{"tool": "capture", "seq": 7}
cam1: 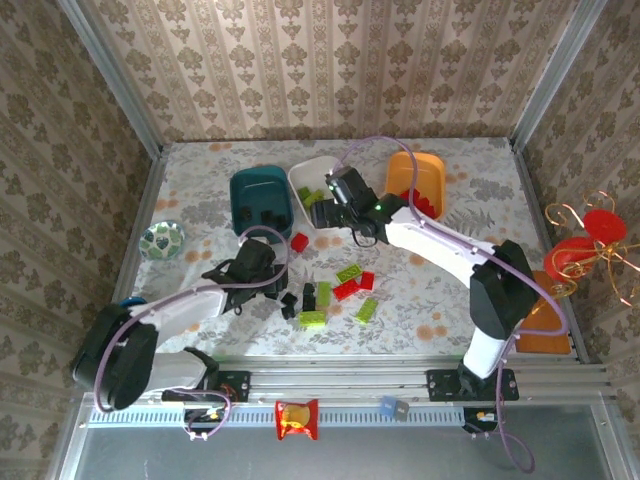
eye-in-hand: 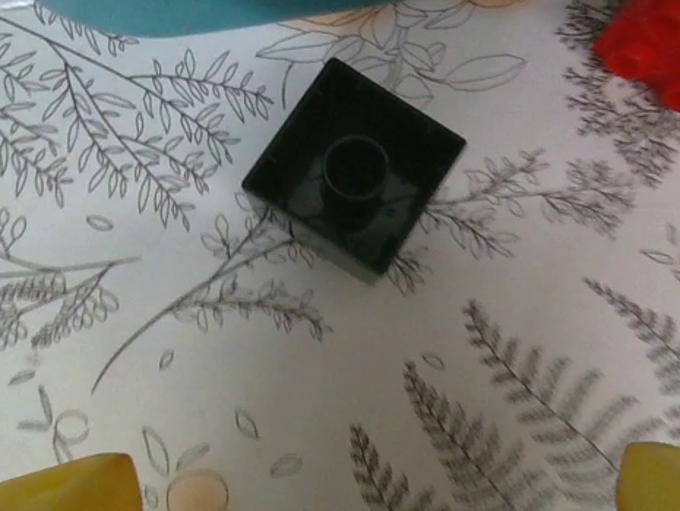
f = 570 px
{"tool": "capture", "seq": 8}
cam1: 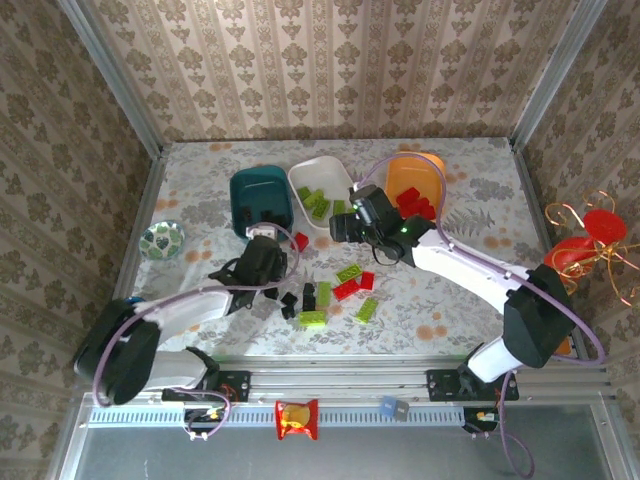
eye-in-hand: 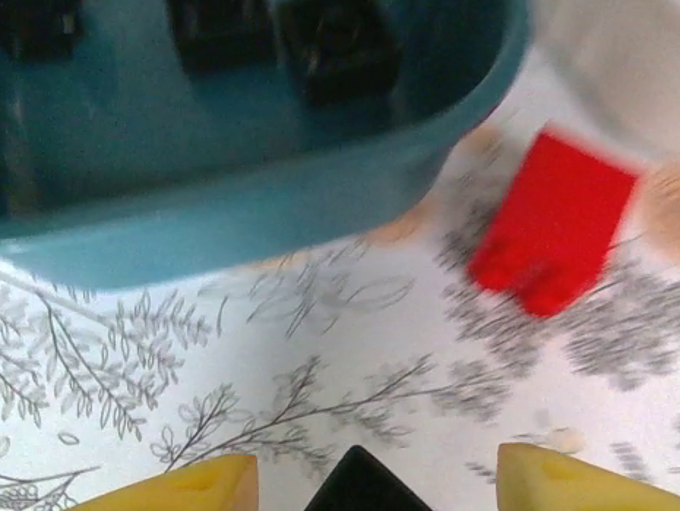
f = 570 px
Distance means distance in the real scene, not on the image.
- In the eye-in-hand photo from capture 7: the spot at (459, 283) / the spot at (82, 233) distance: 8.5 centimetres
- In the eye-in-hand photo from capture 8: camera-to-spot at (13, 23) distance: 18.4 centimetres
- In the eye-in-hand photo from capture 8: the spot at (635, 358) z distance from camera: 16.7 centimetres
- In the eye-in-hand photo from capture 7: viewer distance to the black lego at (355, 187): 11.3 centimetres
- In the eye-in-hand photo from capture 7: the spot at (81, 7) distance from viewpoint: 11.6 centimetres
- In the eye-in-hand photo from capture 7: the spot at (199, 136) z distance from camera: 13.3 centimetres
